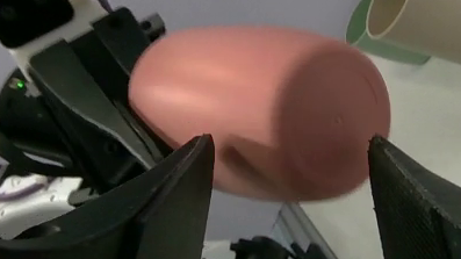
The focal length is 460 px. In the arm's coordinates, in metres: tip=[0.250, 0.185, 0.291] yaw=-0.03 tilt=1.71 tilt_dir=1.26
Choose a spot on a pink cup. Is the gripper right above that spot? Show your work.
Pink cup: at (290, 102)
Where the gripper would land: (289, 129)
Offset right in the image ≈ 0.013 m
Offset up in the image ≈ -0.006 m (measured in the arm's xy plane; from this camera angle, the point appears above the landing spot)
Image right, in the arm's axes = (cos(yaw), sin(yaw)) = (cos(-0.03), sin(-0.03)) = (1.000, -0.030)
Image up, in the arm's axes = (-sin(yaw), cos(yaw)) = (0.030, 1.000)
Move = offset right × image right + offset up × image up = 0.013 × (1.000, -0.030) + (-0.006) × (0.030, 1.000) = (0.013, -0.006) m
Target = tip + move = (0.250, 0.185) + (0.013, -0.006) = (0.263, 0.179) m
Distance to move = √(0.013² + (-0.006)²) = 0.014 m
Lined up (within 0.02 m)? 0.014 < 0.02, so yes
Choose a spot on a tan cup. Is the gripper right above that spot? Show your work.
Tan cup: at (415, 14)
Where the gripper would land: (289, 129)
Offset right in the image ≈ -0.033 m (measured in the arm's xy plane; from this camera angle, the point appears right of the landing spot)
Offset up in the image ≈ 0.293 m
Image right, in the arm's axes = (cos(yaw), sin(yaw)) = (cos(-0.03), sin(-0.03)) = (1.000, -0.030)
Image up, in the arm's axes = (-sin(yaw), cos(yaw)) = (0.030, 1.000)
Move = offset right × image right + offset up × image up = -0.033 × (1.000, -0.030) + 0.293 × (0.030, 1.000) = (-0.024, 0.294) m
Target = tip + move = (0.250, 0.185) + (-0.024, 0.294) = (0.226, 0.479) m
Distance to move = √((-0.024)² + 0.294²) = 0.295 m
Lined up (within 0.02 m)? 0.295 ≥ 0.02, so no
